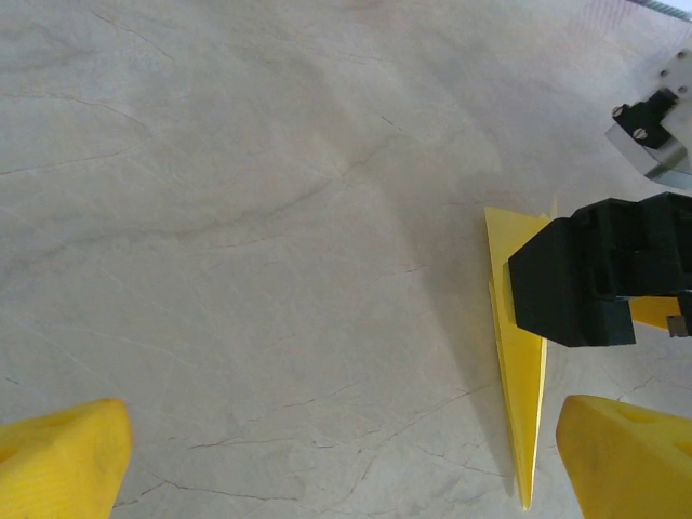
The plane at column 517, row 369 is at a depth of 0.266 meters.
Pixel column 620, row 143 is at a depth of 0.223 meters.
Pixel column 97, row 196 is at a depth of 0.214 meters.
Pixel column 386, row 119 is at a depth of 0.307 meters.
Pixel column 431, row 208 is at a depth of 0.293 meters.
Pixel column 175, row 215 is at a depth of 0.225 meters.
